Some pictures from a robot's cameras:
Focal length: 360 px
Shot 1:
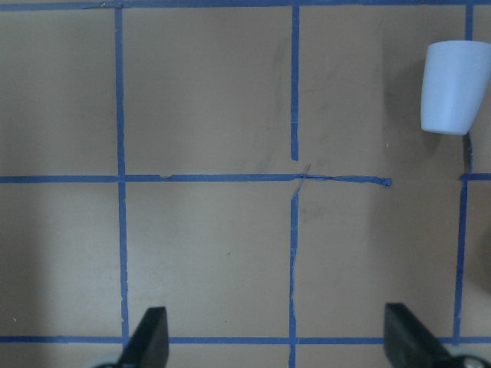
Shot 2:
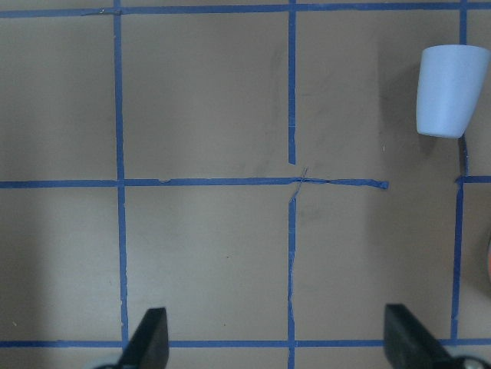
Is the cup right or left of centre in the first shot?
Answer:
right
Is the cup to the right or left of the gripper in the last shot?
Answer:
right
